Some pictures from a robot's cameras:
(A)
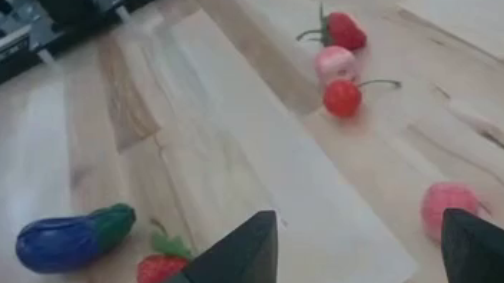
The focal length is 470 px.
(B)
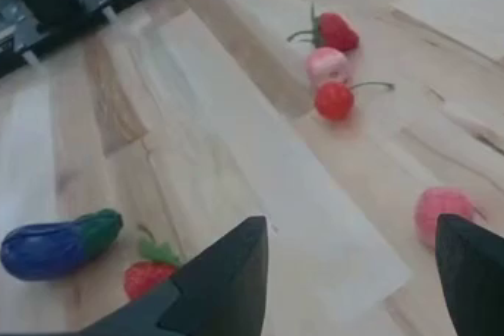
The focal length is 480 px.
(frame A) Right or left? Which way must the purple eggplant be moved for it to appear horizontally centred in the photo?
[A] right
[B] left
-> [A]
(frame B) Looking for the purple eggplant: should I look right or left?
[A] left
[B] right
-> [A]
